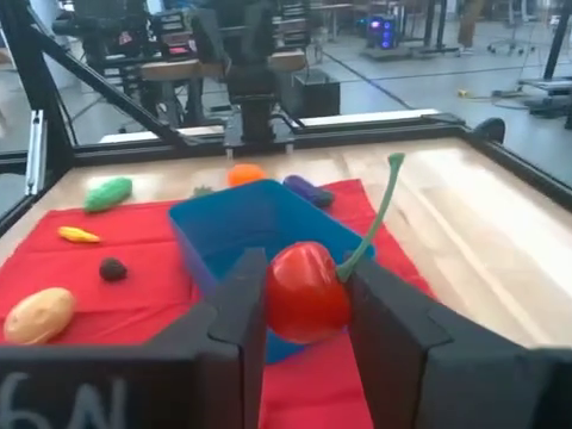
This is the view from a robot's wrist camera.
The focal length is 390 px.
depth from camera for the spot at [559, 328]
(A) 65.2 centimeters (B) 32.7 centimeters
B

Tell me: the spot at [434, 310] or the spot at [482, 144], which is nearer the camera?
(A) the spot at [434, 310] (B) the spot at [482, 144]
A

which one closer to camera, the spot at [472, 409] or the spot at [87, 311]?
(A) the spot at [87, 311] (B) the spot at [472, 409]
B

Which is the closer of the two, the spot at [486, 64] or the spot at [557, 50]?
(A) the spot at [486, 64] (B) the spot at [557, 50]
B

How far do you reckon the spot at [486, 64] is from the spot at [87, 311]?
(A) 1115.4 centimeters (B) 555.4 centimeters (C) 276.6 centimeters
B

